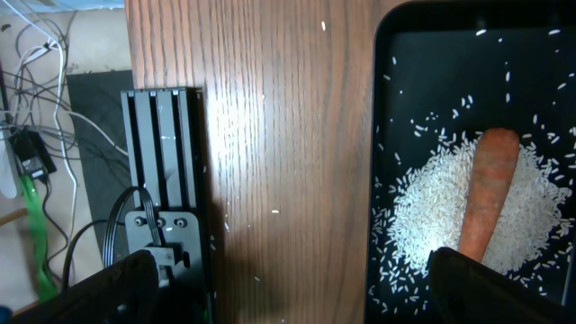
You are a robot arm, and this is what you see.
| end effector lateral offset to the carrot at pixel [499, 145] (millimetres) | 152 to the right |
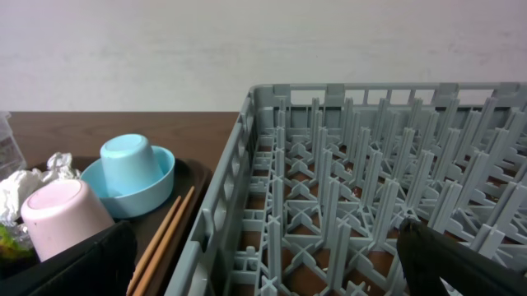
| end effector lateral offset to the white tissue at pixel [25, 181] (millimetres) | 295 to the left |
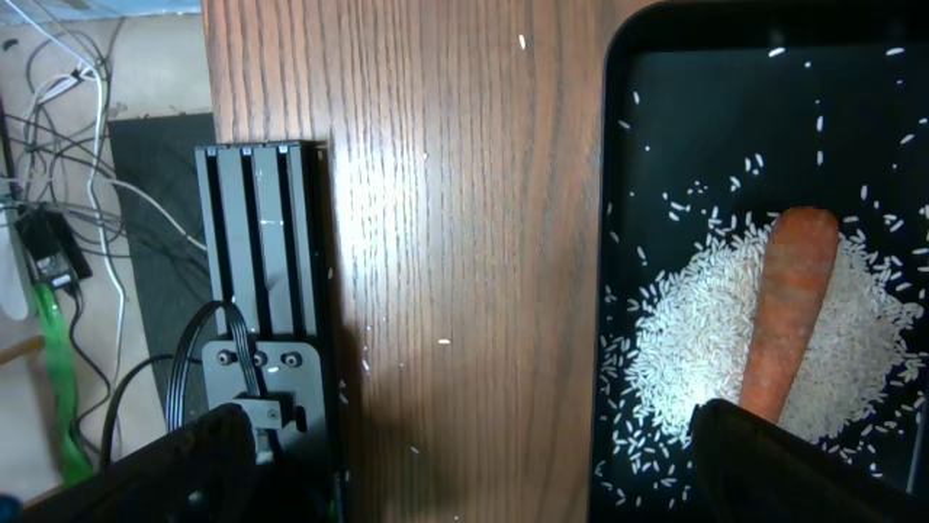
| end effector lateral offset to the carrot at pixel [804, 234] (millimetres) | 152 to the right |
